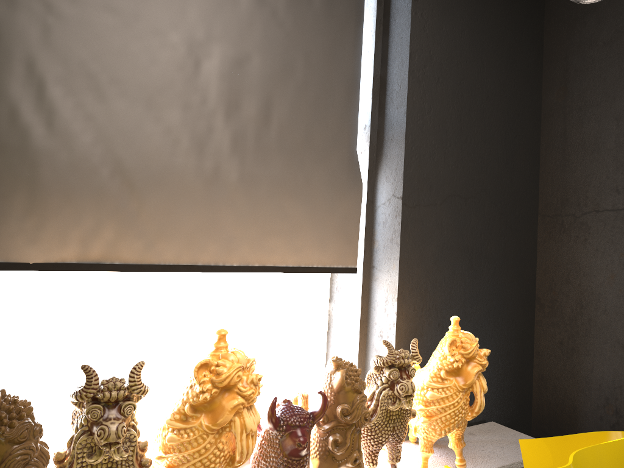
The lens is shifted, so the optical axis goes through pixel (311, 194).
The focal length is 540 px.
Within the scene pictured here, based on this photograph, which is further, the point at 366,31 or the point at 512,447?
the point at 366,31

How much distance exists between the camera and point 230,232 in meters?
2.37

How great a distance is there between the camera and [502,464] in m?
2.37

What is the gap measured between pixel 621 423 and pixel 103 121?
2.87m

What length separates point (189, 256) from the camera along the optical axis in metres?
2.27

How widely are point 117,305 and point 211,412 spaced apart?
0.99m

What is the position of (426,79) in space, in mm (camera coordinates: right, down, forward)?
(584, -589, 2753)

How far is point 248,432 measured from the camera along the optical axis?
5.27 feet

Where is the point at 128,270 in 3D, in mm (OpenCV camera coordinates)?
(-725, 300, 2128)

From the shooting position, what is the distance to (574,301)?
9.89ft

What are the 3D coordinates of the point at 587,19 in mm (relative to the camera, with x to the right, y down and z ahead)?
(1582, -1005, 3093)

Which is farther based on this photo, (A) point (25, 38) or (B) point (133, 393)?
(A) point (25, 38)

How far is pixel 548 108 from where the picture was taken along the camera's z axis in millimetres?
3257

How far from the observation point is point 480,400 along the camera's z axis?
85.8 inches

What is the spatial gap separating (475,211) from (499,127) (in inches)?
20.5

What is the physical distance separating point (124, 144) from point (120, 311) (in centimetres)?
76

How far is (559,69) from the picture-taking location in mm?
3218

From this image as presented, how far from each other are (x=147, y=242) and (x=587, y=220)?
2.34 meters

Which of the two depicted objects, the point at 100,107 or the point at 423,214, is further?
the point at 423,214

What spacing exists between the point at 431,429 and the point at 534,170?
5.72 ft

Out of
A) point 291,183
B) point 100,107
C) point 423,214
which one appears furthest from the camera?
point 423,214

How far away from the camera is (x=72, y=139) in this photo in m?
2.01

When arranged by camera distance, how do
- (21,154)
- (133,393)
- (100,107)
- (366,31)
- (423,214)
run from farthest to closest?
(366,31), (423,214), (100,107), (21,154), (133,393)
